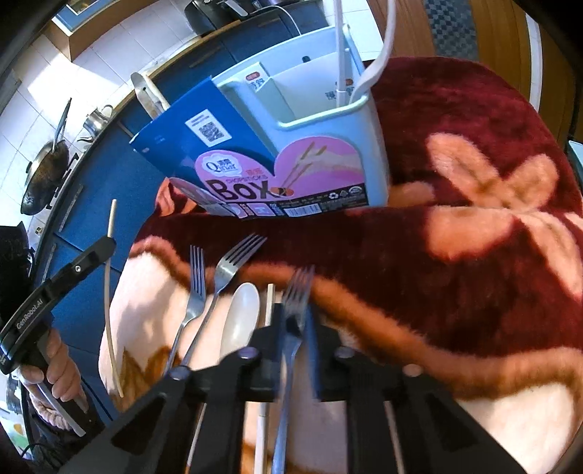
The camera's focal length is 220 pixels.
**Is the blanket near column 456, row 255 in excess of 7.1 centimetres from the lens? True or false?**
True.

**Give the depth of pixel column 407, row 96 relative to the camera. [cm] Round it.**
Roughly 18 centimetres from the viewpoint.

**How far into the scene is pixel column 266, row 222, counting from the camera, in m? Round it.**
Somewhere near 0.18 metres.

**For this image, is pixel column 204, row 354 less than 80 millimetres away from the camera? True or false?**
False.

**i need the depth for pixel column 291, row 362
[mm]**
Close to 119 millimetres.

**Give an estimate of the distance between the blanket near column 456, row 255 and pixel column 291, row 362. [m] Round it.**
I'd say 0.11 metres.

